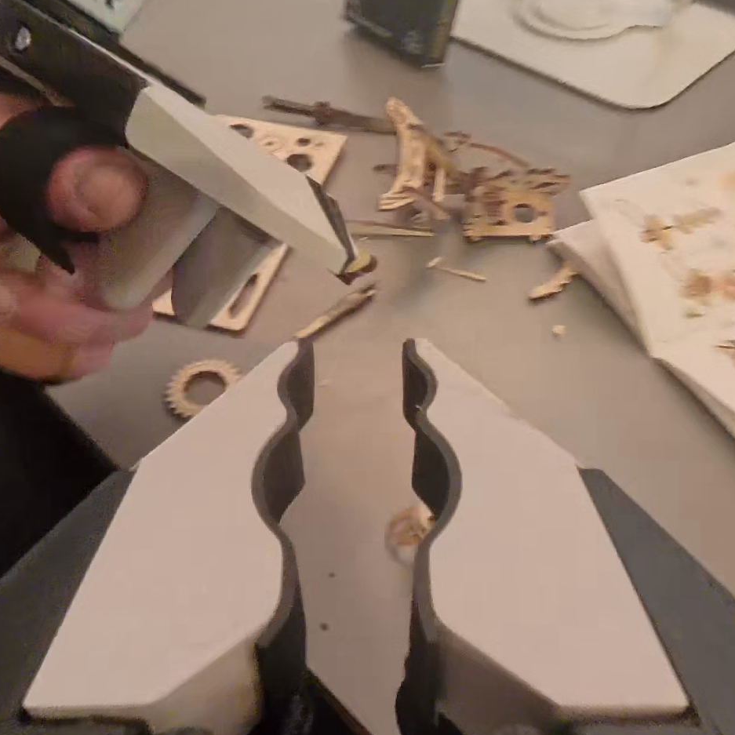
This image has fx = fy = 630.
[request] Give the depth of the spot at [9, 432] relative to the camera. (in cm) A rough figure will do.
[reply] The depth is 28 cm.
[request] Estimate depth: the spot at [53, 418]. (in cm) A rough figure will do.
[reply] That's 29 cm.
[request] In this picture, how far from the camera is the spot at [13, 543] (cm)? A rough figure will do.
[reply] Approximately 25 cm.
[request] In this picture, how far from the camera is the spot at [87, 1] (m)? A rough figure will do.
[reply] Approximately 0.23 m.
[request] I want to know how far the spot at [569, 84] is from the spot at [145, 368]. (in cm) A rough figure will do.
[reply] It comes to 35 cm.
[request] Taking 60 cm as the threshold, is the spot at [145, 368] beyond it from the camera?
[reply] nope
